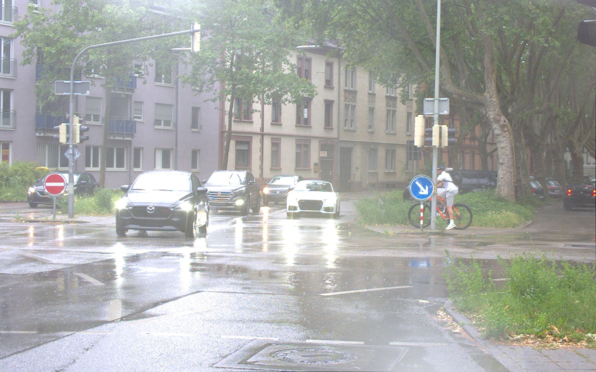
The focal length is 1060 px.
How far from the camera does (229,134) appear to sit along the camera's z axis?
73024 millimetres

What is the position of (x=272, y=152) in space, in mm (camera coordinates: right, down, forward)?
(-1716, -2138, 77694)

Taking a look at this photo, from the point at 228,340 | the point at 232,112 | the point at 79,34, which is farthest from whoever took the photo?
the point at 232,112

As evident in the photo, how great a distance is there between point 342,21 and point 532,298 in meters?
39.9

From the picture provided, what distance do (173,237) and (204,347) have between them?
558 inches

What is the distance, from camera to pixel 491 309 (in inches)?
425

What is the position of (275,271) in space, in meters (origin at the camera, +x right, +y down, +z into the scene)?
(-0.29, 1.28, 15.38)

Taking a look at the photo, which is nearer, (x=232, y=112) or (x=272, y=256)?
(x=272, y=256)

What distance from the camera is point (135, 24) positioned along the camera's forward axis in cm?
5029

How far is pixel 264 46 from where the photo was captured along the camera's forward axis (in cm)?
6549

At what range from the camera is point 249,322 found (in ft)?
34.0

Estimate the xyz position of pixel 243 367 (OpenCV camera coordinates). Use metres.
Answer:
(-0.40, 1.38, 7.94)

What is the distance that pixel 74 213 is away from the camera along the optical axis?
114 feet

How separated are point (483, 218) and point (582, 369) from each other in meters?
24.4

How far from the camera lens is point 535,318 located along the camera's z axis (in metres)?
9.93

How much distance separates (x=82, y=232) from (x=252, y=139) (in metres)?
45.7

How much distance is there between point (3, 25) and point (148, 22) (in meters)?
7.55

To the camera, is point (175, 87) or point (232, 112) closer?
point (175, 87)

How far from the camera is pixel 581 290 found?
384 inches

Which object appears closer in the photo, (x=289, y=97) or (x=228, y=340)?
(x=228, y=340)

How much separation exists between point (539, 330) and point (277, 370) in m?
2.78

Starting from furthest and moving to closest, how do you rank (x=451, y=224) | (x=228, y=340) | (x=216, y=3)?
1. (x=216, y=3)
2. (x=451, y=224)
3. (x=228, y=340)

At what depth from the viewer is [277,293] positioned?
12473 millimetres
